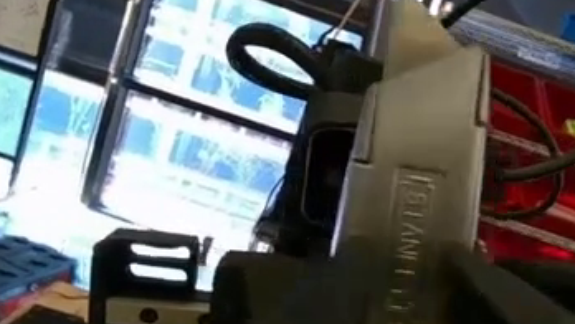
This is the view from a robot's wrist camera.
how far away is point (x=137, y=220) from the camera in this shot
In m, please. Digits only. 2.91
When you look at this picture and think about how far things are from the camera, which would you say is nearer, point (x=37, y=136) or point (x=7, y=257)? point (x=7, y=257)
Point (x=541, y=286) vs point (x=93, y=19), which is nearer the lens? point (x=541, y=286)
